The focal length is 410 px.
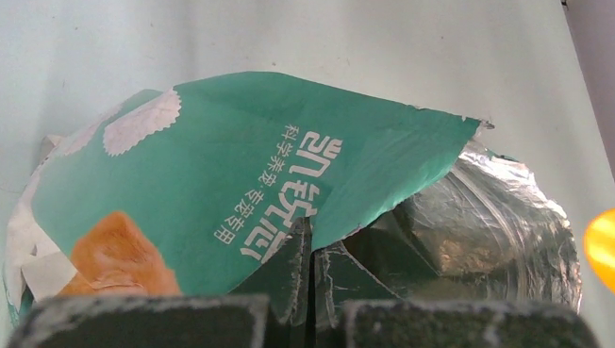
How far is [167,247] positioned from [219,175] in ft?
0.101

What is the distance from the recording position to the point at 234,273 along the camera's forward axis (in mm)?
126

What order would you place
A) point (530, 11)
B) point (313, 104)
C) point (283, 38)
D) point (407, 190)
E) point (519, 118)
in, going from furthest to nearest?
point (530, 11) → point (519, 118) → point (283, 38) → point (313, 104) → point (407, 190)

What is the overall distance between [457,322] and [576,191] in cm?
73.5

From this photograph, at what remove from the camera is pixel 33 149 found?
39.7 centimetres

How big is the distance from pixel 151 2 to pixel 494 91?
50.6 cm

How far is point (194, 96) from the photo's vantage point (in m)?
0.179

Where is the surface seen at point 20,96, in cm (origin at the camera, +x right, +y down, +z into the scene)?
(-28.3, -7.6, 40.6)

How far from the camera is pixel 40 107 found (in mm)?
409

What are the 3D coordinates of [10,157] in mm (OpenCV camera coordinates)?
(-281, -15, 389)

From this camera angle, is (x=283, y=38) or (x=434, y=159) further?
(x=283, y=38)

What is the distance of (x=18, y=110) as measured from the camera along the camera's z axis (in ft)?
1.320

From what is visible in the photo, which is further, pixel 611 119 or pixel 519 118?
pixel 611 119

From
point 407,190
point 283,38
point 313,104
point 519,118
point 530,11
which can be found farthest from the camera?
point 530,11

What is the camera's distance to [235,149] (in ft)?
0.498

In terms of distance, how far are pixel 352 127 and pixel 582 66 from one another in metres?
0.852

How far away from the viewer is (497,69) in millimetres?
646

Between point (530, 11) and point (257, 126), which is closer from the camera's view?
point (257, 126)

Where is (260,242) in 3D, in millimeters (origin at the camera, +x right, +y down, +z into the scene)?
(-15, 22, 127)

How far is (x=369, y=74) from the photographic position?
1.827 feet

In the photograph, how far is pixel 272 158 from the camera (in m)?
0.141

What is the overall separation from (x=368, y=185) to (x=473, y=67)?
0.591 meters

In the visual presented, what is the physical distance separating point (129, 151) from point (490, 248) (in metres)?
0.150
